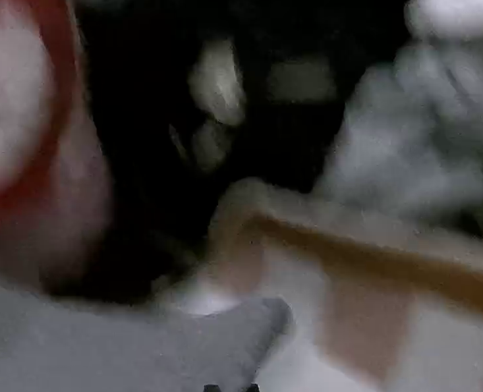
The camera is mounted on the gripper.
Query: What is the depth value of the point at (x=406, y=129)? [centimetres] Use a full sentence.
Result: Relative to the camera, the point at (x=406, y=129) sits at a depth of 28.0 centimetres.
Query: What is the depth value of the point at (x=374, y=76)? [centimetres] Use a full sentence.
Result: Relative to the camera, the point at (x=374, y=76) sits at a depth of 30.5 centimetres.
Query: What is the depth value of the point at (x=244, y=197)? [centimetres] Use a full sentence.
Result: Relative to the camera, the point at (x=244, y=197) sits at a depth of 39.1 centimetres.
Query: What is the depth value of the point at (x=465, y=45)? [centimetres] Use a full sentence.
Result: Relative to the camera, the point at (x=465, y=45) sits at a depth of 25.0 centimetres.
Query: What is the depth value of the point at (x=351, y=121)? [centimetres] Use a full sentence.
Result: Relative to the camera, the point at (x=351, y=121) sits at a depth of 31.5 centimetres.
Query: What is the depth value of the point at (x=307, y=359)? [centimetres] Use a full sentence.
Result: Relative to the camera, the point at (x=307, y=359) sits at a depth of 32.2 centimetres.
